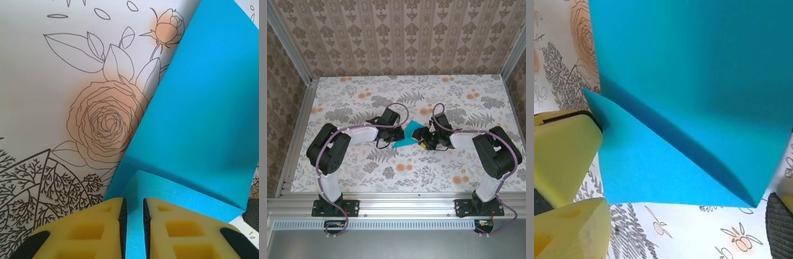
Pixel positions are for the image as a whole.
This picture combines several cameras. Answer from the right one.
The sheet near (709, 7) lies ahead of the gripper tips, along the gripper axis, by 2cm.
